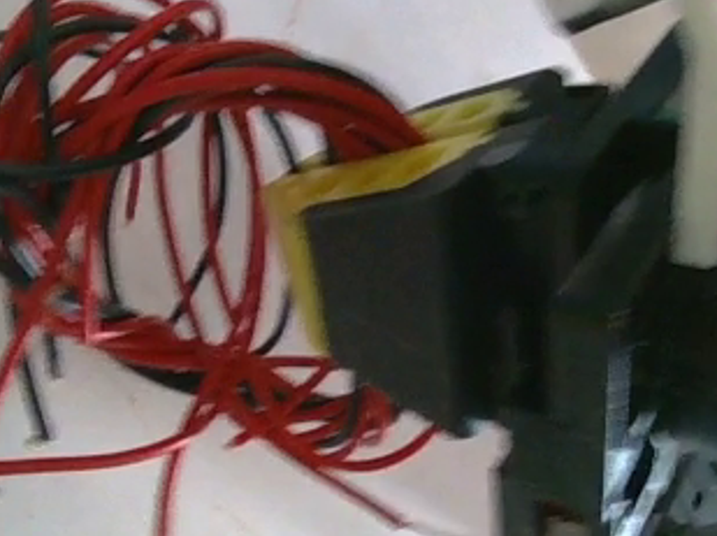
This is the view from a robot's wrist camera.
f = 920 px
**Question:** Quick one: the point at column 690, row 346 or the point at column 444, row 161, which is farther out from the camera?
**Answer:** The point at column 444, row 161.

**Question:** What distance is the point at column 687, row 469 from the camera at? Measure in cm.
**Answer:** 48.5 centimeters.

**Question:** what depth is the point at column 632, row 377 at
Measure in cm.
**Answer:** 13.5 centimeters.

**Question:** What's the camera depth reading for the point at column 530, row 432? Measure in cm.
**Answer:** 14.1 centimeters.

**Question:** Camera-to-point at column 497, row 379 range? Measure in cm.
**Answer:** 16.9 centimeters.

**Question:** How far are the point at column 530, row 432 and the point at column 687, row 469 from each other? Measure in cm.
**Answer:** 38.3 centimeters.

**Question:** Depth of the point at column 372, row 131 from the viewer? Measure in cm.
**Answer:** 18.5 centimeters.

